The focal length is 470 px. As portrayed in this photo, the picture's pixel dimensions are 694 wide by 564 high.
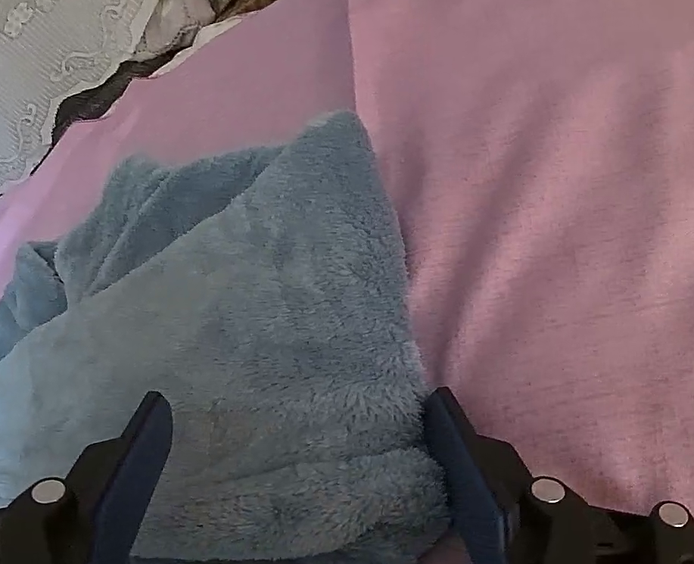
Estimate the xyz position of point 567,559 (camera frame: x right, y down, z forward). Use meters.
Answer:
(0.036, 0.043, 0.057)

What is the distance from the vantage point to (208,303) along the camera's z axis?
0.141 m

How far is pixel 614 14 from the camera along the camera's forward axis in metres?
0.139

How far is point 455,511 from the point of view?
0.288ft

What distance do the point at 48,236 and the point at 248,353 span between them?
0.305 meters

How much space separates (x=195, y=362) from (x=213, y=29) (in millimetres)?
363

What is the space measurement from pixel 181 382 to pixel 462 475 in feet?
0.271

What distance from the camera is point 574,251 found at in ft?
0.372

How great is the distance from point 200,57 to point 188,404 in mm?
297

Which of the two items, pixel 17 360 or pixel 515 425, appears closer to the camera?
pixel 515 425

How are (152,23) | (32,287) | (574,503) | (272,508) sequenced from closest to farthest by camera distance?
(574,503) < (272,508) < (32,287) < (152,23)

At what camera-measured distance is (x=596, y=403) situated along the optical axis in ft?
0.298

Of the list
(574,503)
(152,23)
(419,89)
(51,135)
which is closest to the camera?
(574,503)

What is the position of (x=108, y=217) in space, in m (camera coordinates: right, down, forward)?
(-0.126, -0.034, 0.222)

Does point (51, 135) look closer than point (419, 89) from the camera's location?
No

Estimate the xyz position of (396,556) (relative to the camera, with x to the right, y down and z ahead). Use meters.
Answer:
(0.012, 0.058, 0.087)

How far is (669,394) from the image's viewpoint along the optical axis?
81mm

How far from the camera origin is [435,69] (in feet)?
0.580

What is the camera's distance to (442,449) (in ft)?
0.318

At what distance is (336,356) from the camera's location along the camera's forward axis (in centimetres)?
11.6

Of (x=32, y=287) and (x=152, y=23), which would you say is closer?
(x=32, y=287)

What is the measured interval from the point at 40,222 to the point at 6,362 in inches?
8.52

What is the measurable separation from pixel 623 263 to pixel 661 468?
52mm
